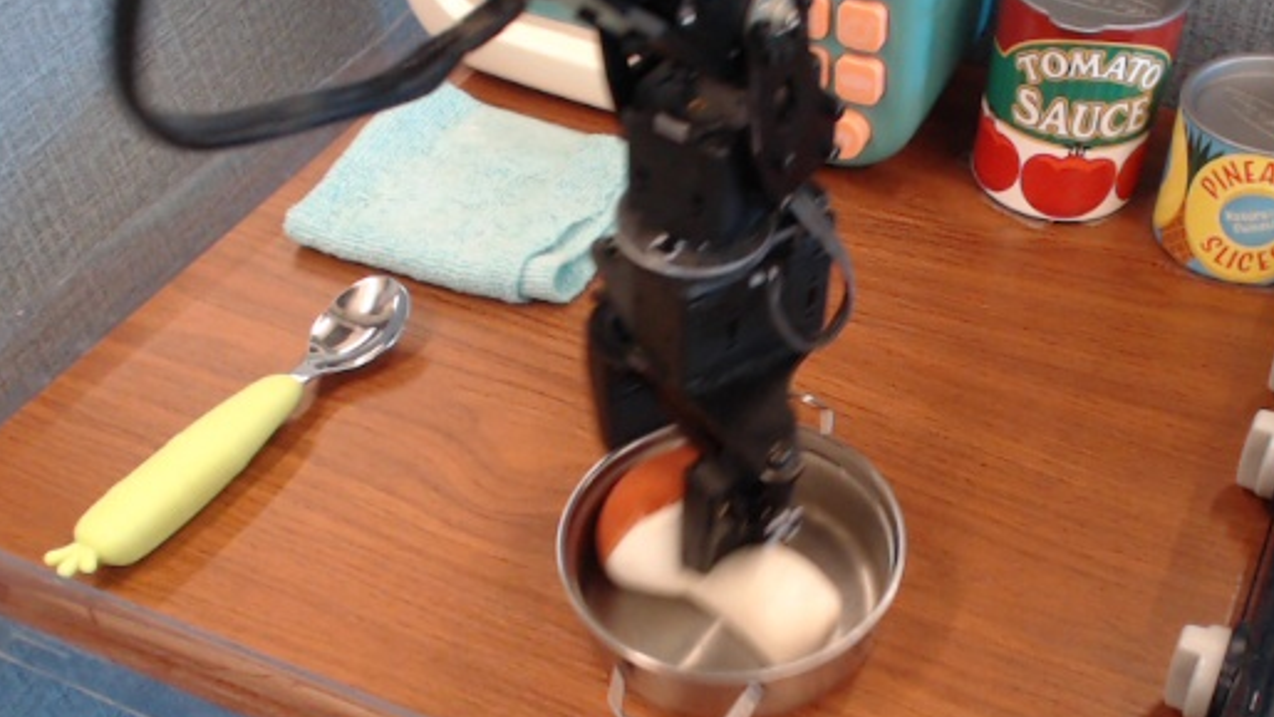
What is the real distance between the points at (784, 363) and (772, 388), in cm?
1.0
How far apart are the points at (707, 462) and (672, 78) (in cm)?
10.1
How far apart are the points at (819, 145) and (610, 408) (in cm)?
11.6
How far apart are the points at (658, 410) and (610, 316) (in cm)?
3.8
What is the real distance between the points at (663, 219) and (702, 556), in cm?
10.2
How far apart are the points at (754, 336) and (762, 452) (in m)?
0.035
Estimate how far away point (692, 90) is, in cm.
35.3
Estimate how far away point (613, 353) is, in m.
0.433
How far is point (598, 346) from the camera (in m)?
0.432
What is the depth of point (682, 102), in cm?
34.9
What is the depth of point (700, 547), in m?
0.421
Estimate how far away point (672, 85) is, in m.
0.354
